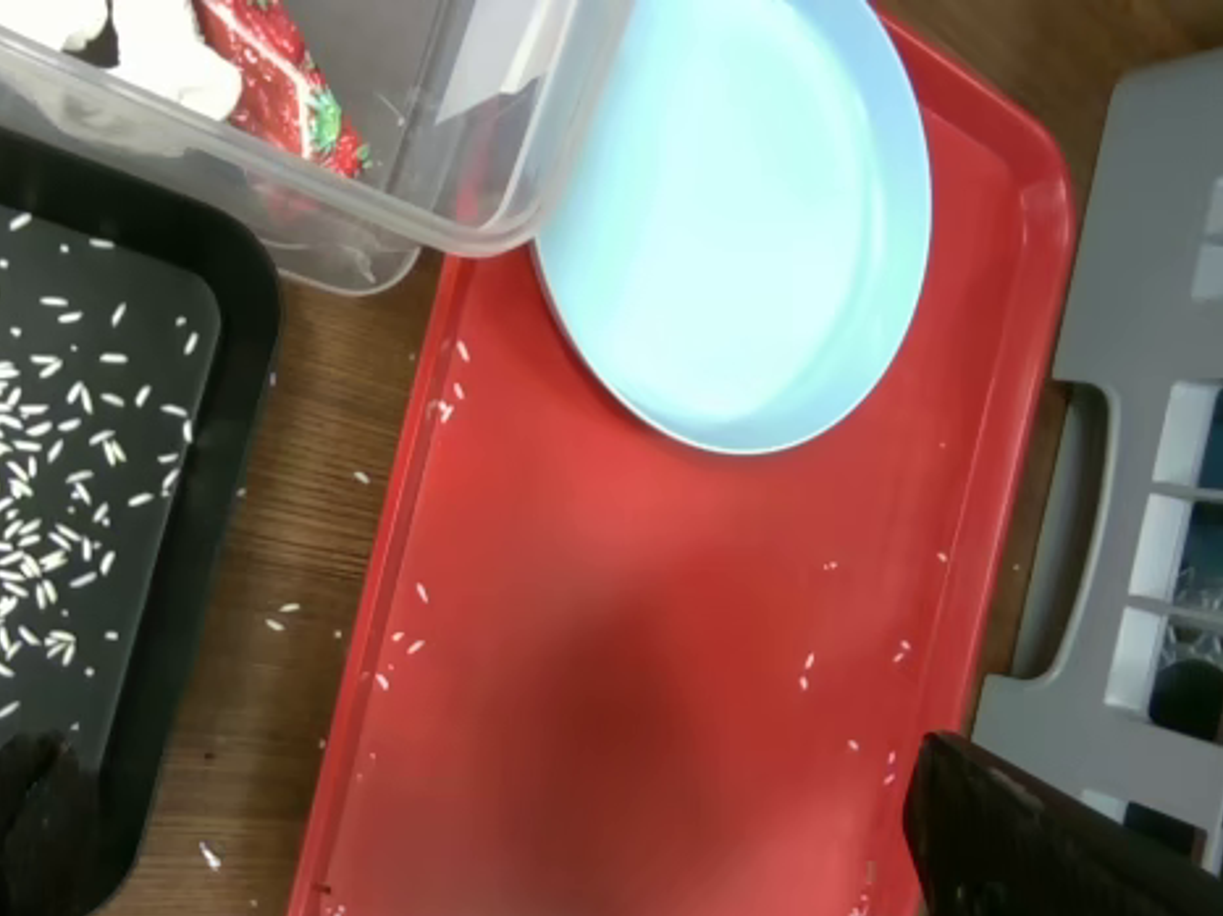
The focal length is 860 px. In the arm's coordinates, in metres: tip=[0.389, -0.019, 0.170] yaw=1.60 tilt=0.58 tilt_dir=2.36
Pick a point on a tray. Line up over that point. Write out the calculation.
Tray: at (618, 762)
Spot straight below the gripper: (241, 547)
Offset right in the image ≈ 0.138 m
Offset up in the image ≈ -0.091 m
Image right, in the arm's axes = (cos(yaw), sin(yaw)) = (cos(1.60), sin(1.60)) = (-0.029, 1.000)
Image up, in the arm's axes = (-sin(yaw), cos(yaw)) = (-1.000, -0.029)
Move = offset right * image right + offset up * image up = 0.138 * (-0.029, 1.000) + (-0.091) * (-1.000, -0.029) = (0.087, 0.141) m
Target = tip + move = (0.389, -0.019) + (0.087, 0.141) = (0.476, 0.122) m
Distance to move = sqrt(0.087^2 + 0.141^2) = 0.166 m
Lined up to begin with (within 0.02 m)? 0.166 >= 0.02, so no
